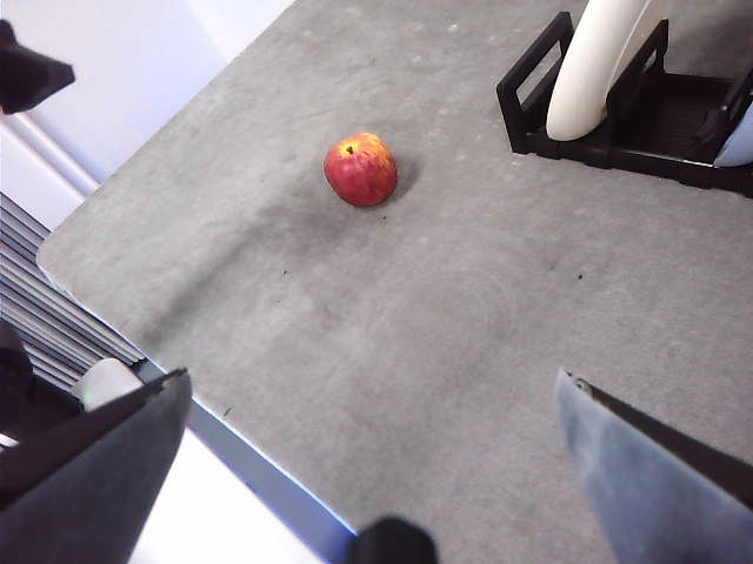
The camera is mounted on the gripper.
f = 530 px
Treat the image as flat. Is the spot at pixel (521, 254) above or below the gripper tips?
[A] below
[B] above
[B]
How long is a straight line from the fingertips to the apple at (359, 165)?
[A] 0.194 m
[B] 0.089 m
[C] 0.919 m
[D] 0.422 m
[D]
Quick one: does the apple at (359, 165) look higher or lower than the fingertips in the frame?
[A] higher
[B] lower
[A]
